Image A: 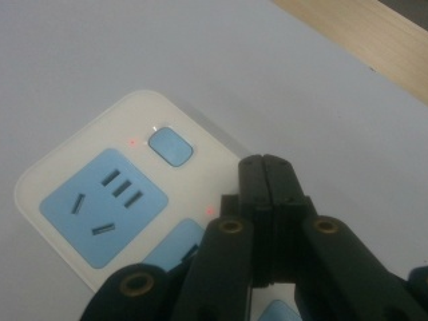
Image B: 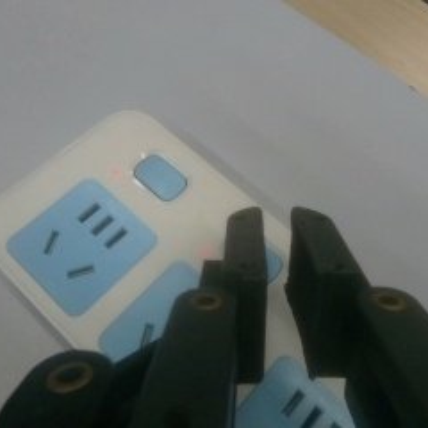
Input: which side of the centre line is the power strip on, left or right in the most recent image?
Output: Left.
